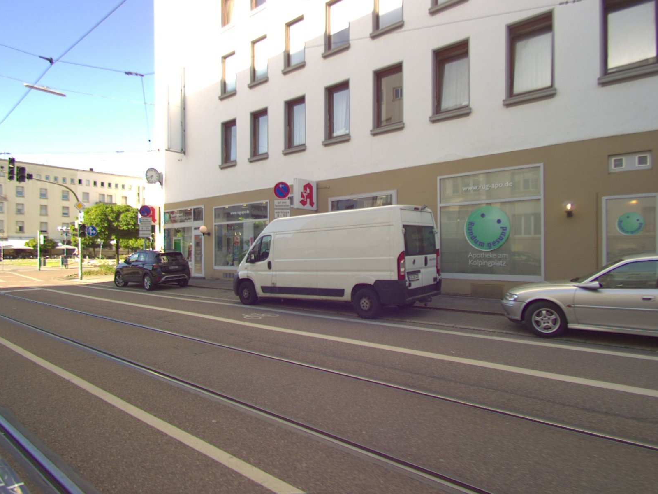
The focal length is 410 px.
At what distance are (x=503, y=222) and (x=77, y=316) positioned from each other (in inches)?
440

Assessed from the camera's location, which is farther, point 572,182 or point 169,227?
point 169,227

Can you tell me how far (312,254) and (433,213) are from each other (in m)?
3.09

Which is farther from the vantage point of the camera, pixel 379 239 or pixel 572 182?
pixel 572 182

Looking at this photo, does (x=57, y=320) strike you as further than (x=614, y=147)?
No

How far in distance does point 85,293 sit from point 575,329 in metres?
15.8

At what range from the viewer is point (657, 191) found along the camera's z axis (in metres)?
9.34

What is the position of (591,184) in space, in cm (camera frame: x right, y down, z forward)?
(624, -144, 1010)

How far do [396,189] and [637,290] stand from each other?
25.2 feet

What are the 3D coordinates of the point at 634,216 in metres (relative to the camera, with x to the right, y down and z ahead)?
(6.85, -0.67, 9.59)

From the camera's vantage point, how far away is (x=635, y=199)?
31.5 feet

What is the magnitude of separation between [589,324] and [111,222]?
29710mm

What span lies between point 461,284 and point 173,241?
1652 centimetres

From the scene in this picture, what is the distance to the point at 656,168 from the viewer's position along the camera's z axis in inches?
369

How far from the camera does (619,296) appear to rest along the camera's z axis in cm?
660

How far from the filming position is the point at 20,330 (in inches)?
311

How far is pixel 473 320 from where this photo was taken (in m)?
9.10

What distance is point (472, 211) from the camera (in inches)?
472

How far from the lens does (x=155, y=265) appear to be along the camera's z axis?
52.3 ft

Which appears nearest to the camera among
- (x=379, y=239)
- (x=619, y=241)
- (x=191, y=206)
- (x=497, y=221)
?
(x=379, y=239)

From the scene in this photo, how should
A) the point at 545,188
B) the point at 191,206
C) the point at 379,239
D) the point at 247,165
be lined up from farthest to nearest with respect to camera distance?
the point at 191,206 > the point at 247,165 > the point at 545,188 > the point at 379,239

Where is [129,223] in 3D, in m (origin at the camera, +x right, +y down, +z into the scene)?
(-13.22, -1.52, 26.56)

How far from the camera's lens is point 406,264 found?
8765mm
